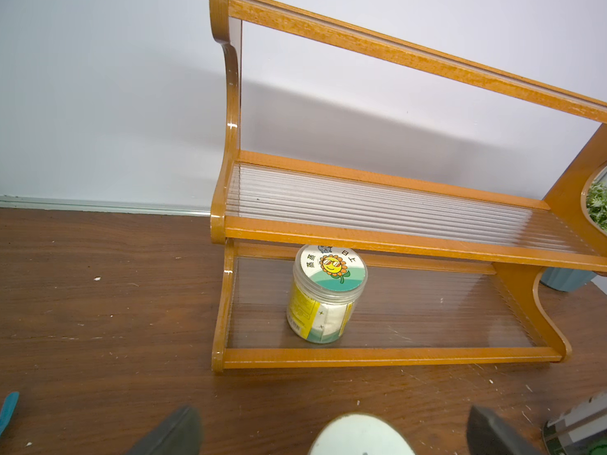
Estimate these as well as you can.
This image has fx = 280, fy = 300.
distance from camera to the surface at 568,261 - 30.0 cm
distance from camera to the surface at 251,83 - 43.7 cm
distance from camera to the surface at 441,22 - 41.6 cm
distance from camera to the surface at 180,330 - 33.7 cm
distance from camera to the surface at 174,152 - 48.1 cm
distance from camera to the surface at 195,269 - 41.2 cm
